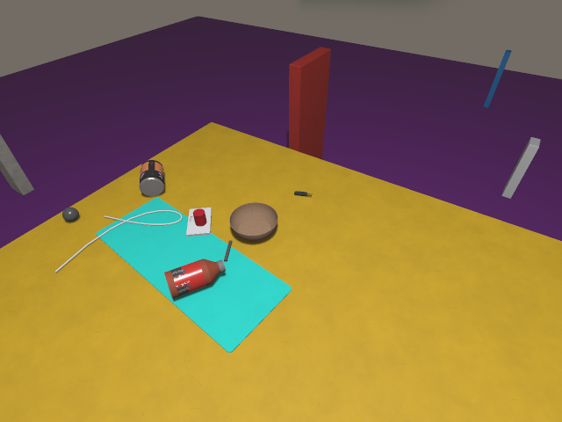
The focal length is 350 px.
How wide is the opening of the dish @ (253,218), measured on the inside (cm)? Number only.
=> 13.2
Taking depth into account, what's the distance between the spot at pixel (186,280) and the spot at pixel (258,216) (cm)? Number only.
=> 31.0
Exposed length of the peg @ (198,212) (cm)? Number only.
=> 3.9
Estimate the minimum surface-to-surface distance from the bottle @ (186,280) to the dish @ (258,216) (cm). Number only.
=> 9.2
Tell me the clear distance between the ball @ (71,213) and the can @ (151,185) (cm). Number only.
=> 18.3
